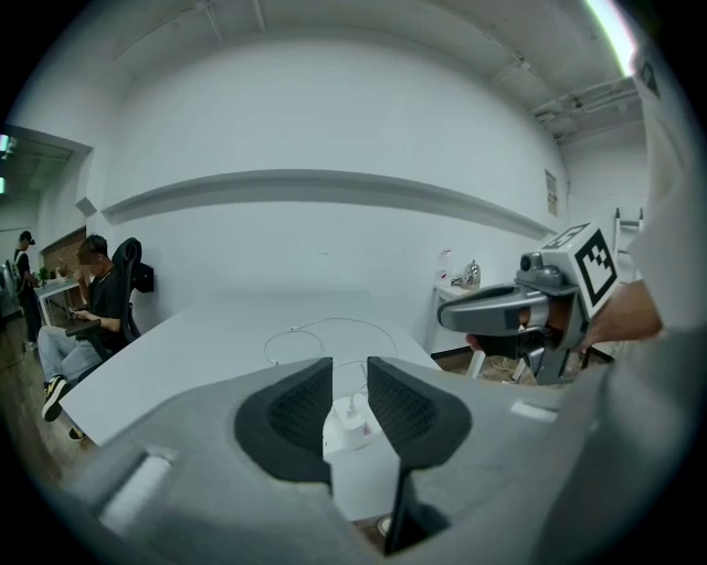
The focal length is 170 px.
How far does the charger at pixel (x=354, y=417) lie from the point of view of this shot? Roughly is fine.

It's about 20cm away.

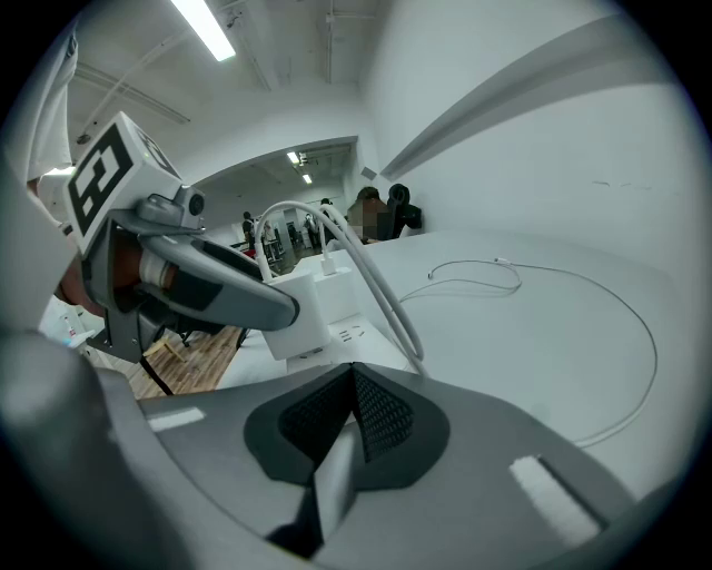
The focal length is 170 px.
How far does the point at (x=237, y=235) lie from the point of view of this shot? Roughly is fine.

It's about 461cm away.

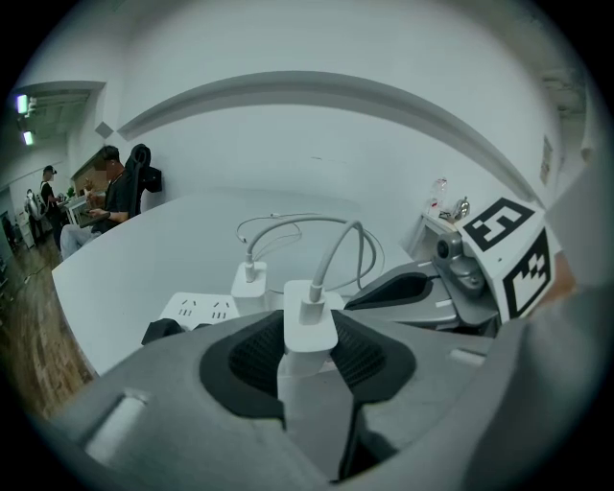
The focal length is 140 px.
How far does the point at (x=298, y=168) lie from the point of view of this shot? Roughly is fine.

It's about 94cm away.

